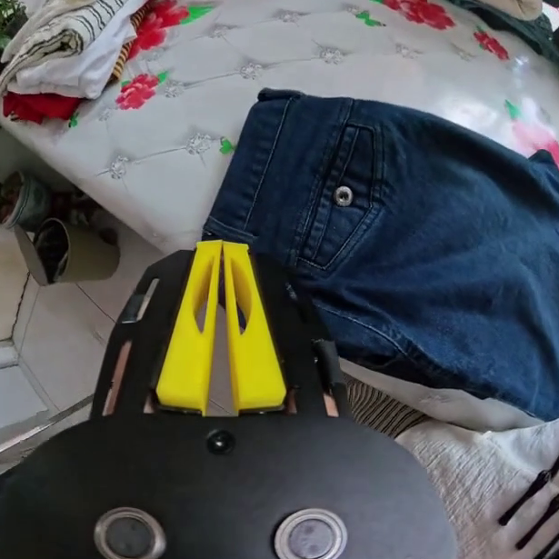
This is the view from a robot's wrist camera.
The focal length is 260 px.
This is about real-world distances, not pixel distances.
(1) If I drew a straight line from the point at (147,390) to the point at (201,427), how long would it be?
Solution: 2.0 cm.
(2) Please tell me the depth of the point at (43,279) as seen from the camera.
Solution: 69.9 cm.
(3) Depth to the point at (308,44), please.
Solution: 27.2 cm.
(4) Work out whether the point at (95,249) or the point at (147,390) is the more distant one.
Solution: The point at (95,249).
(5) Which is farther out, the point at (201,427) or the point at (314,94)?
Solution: The point at (314,94).
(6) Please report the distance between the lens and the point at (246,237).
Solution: 25.1 cm.
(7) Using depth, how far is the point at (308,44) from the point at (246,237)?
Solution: 30.7 cm.
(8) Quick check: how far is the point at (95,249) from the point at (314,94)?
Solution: 108.8 cm.
